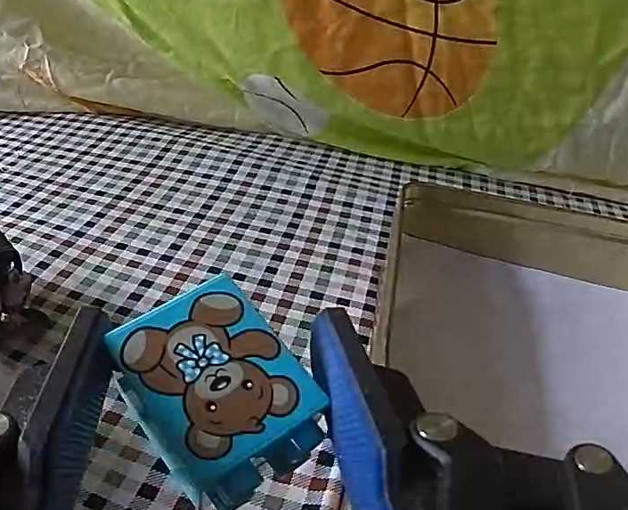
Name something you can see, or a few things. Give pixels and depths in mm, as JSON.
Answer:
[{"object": "open gold tin", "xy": [584, 230], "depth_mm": 287}, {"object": "blue teddy-bear block", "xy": [215, 393], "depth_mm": 103}]

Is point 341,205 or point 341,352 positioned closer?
point 341,352

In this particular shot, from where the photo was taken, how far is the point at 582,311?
283 millimetres

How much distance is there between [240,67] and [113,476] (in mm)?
292

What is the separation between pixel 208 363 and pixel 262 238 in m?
0.21

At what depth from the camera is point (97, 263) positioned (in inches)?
10.81

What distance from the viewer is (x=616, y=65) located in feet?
1.10

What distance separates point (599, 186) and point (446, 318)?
0.23m

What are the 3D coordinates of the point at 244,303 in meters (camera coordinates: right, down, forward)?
(-0.014, 0.010, 0.115)

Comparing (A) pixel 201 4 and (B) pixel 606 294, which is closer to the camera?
(B) pixel 606 294

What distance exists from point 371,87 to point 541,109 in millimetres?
126

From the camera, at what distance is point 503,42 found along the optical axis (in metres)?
0.34

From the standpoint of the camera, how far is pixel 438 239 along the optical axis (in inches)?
11.89

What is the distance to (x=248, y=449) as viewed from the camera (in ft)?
0.32

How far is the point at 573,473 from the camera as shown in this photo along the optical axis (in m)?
0.07

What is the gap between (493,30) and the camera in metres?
0.33

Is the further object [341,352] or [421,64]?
[421,64]

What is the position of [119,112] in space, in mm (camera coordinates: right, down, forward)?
(-161, -118, 427)
